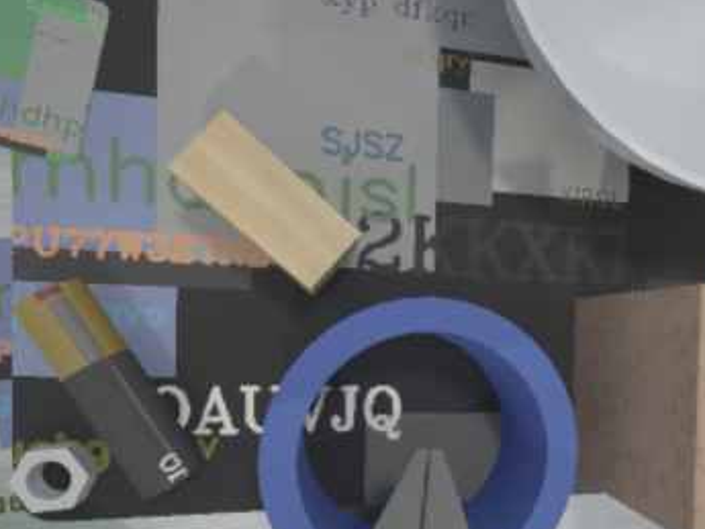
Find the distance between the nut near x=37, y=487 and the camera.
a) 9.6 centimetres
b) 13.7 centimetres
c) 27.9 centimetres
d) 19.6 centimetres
d)
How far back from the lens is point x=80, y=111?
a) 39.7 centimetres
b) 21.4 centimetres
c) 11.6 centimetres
b)
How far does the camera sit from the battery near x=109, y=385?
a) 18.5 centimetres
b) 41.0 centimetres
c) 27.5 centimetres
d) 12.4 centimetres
a)
